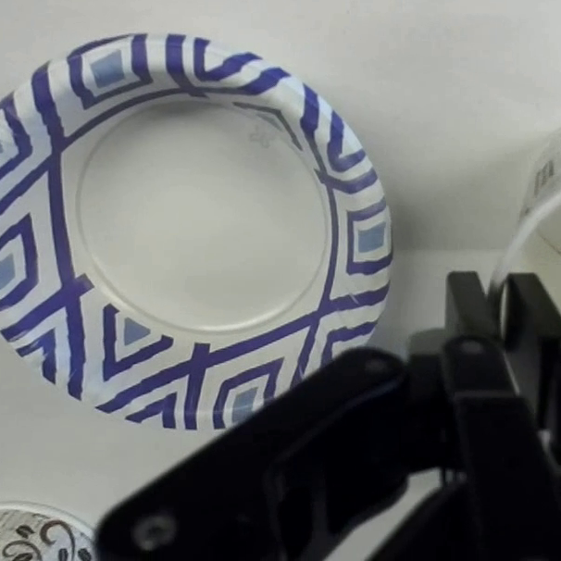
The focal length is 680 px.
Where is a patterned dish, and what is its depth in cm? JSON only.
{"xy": [175, 291], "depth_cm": 28.0}
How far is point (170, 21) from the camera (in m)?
0.24
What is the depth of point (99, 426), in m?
0.31
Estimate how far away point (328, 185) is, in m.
0.25
